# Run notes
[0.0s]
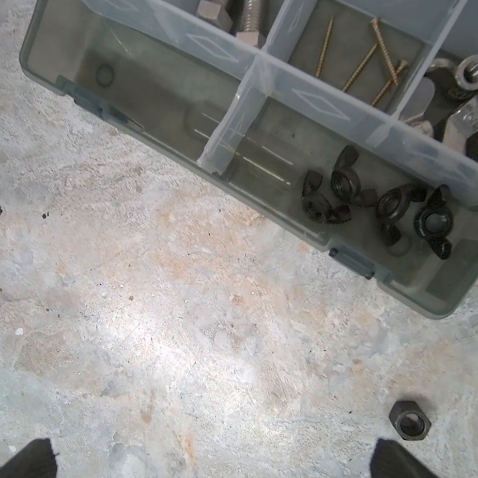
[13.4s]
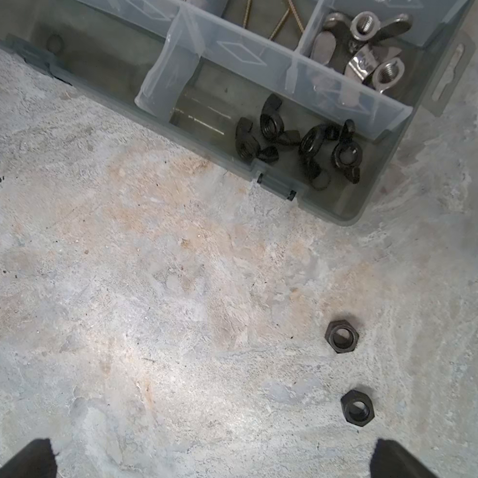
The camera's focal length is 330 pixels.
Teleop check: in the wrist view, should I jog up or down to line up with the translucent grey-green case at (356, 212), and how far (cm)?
2.8 centimetres up
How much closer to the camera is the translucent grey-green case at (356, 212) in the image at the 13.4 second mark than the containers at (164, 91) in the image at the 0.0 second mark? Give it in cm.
4.0 centimetres
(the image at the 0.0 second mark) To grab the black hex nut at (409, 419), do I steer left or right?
right
